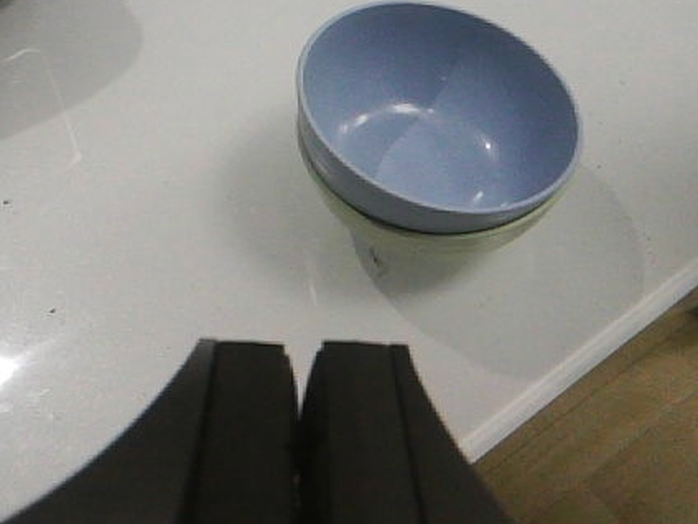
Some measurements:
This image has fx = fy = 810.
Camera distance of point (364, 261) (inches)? approx. 16.3 inches
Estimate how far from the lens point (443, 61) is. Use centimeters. approx. 42.6 centimeters
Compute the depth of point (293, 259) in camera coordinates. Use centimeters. approx. 41.4 centimeters
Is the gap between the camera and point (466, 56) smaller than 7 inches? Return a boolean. false
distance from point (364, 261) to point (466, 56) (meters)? approx. 0.120 meters
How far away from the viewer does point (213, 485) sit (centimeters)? approx. 8.4 centimeters
